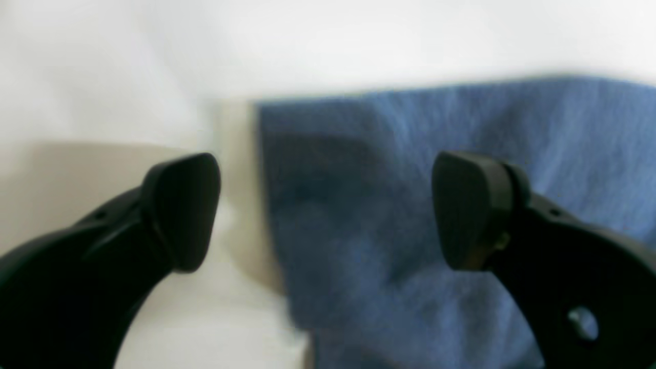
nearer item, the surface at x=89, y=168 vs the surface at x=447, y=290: the surface at x=89, y=168
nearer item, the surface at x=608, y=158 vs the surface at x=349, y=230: the surface at x=349, y=230
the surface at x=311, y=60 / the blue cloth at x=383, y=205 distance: 8.3 cm
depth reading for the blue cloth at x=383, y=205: 14.3 cm
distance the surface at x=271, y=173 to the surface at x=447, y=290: 11.1 cm
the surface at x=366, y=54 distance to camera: 14.6 cm
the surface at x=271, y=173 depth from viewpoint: 13.7 cm
